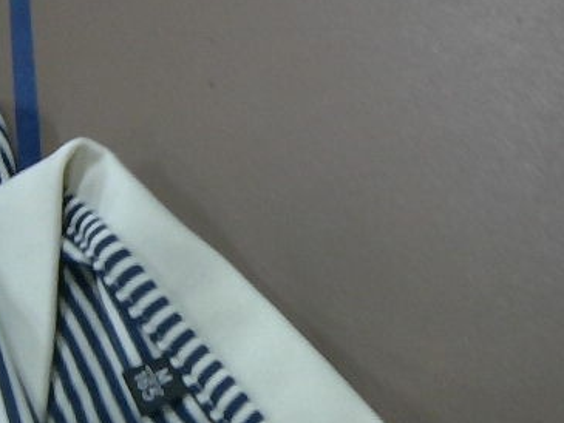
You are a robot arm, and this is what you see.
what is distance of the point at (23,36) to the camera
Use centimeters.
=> 30.4 centimeters
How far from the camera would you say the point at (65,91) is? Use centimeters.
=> 28.2 centimeters
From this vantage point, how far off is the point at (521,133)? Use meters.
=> 0.211 meters
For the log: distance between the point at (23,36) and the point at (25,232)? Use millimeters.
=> 112 millimeters
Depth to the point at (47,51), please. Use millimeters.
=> 295 millimeters
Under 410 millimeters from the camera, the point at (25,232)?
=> yep
